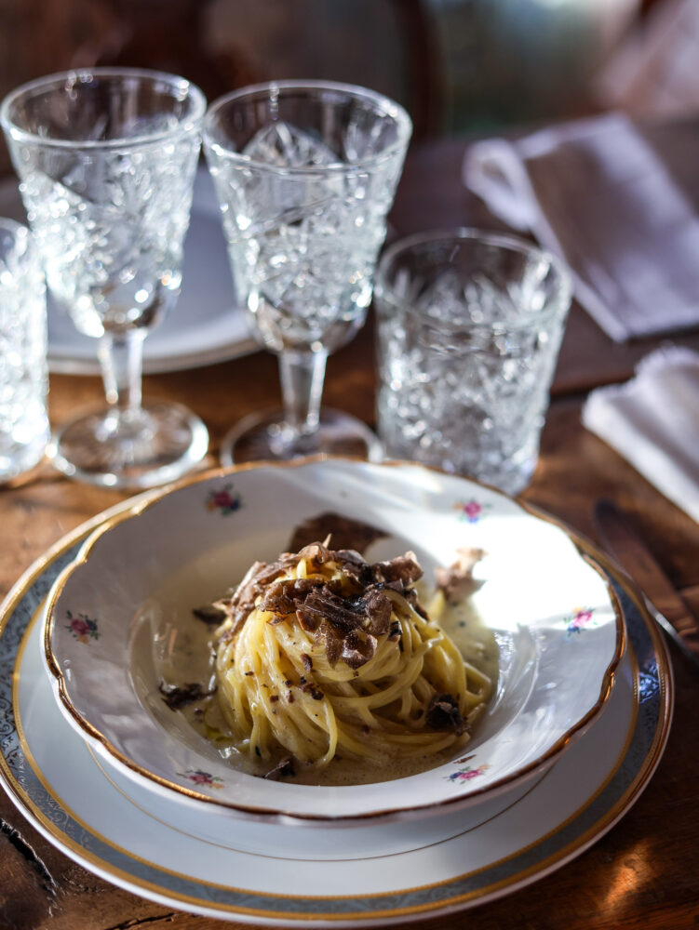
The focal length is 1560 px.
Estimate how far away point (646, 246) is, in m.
0.94
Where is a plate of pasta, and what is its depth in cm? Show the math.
Location: (330, 640)
Edges: (47, 644), (624, 635)
Apparent size = √((624 − 47)² + (644 − 635)²) = 577 px
True size ≈ 22.6 cm
Distance from the camera = focal length × true size / apparent size = 1560 × 22.6 / 577 = 61.1 cm
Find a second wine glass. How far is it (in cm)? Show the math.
Location: (303, 240)
Edges: (298, 455), (309, 81)
Apparent size = √((309 − 298)² + (455 − 81)²) = 374 px
True size ≈ 17.5 cm
Distance from the camera = focal length × true size / apparent size = 1560 × 17.5 / 374 = 73.0 cm
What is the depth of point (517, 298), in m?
0.80
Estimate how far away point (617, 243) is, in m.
0.94
